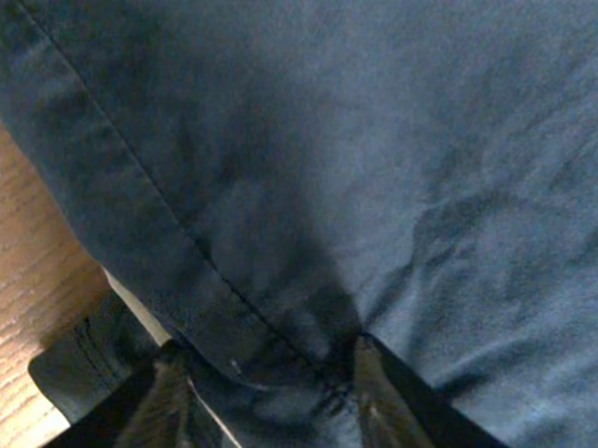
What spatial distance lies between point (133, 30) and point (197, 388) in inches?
3.32

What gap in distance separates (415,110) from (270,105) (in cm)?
3.6

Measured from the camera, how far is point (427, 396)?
6.7cm

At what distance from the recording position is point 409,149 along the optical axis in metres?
0.102

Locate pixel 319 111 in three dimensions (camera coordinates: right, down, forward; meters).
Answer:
(0.005, -0.027, 0.097)

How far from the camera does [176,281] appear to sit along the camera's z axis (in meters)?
0.089

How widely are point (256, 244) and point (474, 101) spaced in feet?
0.224

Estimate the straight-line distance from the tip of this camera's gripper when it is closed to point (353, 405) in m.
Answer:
0.021

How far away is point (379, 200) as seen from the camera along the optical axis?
0.325 ft

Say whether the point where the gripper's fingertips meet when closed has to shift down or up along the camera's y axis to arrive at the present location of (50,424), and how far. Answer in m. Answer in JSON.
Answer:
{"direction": "down", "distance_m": 0.024}

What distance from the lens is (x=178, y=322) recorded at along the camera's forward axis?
0.288ft

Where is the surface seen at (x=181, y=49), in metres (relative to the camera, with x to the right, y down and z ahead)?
(-0.028, -0.041, 0.093)

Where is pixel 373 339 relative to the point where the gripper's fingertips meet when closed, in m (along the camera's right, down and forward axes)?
(0.025, -0.008, 0.001)

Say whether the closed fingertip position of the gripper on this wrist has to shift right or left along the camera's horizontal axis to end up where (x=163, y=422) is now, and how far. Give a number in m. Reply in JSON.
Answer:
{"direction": "left", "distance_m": 0.019}

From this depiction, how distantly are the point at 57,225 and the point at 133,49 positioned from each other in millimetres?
54

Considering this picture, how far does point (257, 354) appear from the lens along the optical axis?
91 mm

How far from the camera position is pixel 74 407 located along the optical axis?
0.335 ft

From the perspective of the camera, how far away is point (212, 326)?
0.089 m

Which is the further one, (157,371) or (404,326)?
(404,326)

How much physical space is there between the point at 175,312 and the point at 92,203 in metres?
0.032

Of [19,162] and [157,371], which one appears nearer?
[157,371]

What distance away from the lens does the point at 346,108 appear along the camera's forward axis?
0.322ft

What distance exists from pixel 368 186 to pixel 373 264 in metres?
0.019

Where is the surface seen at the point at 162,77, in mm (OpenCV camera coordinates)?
(-32, -35, 93)
